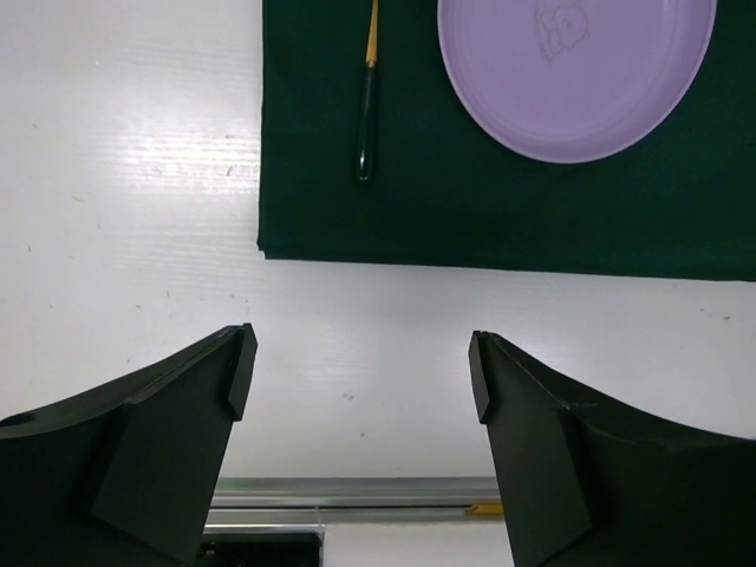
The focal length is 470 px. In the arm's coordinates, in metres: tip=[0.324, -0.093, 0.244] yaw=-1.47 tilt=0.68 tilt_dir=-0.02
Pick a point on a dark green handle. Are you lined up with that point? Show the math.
Dark green handle: at (369, 106)
Spot straight below the gripper: (342, 249)
Offset right in the image ≈ 0.020 m
Offset up in the image ≈ 0.107 m
Image right, in the arm's axes = (cos(yaw), sin(yaw)) = (cos(-1.47), sin(-1.47)) = (0.101, -0.995)
Image up, in the arm's axes = (-sin(yaw), cos(yaw)) = (0.995, 0.101)
Move = offset right × image right + offset up × image up = 0.020 × (0.101, -0.995) + 0.107 × (0.995, 0.101) = (0.108, -0.009) m
New position = tip + move = (0.324, -0.093) + (0.108, -0.009) = (0.432, -0.102) m
Distance to move = √(0.108² + (-0.009)²) = 0.108 m
Lined up (within 0.02 m)? 0.108 ≥ 0.02, so no
